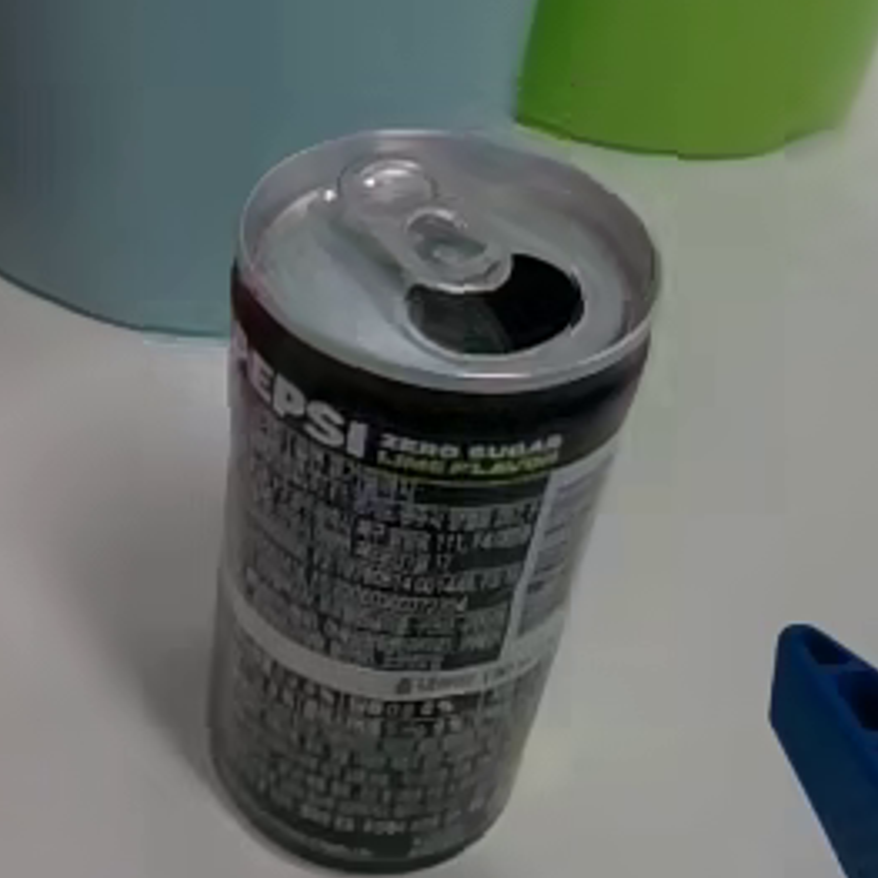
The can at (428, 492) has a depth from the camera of 6 inches.
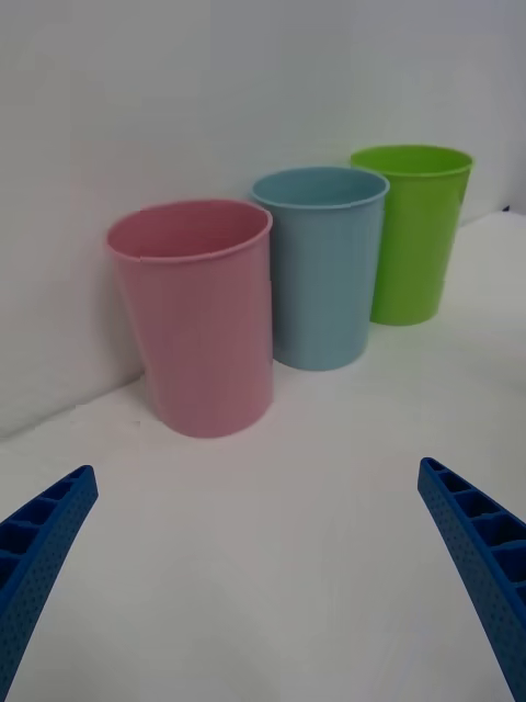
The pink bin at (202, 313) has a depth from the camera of 15 inches.
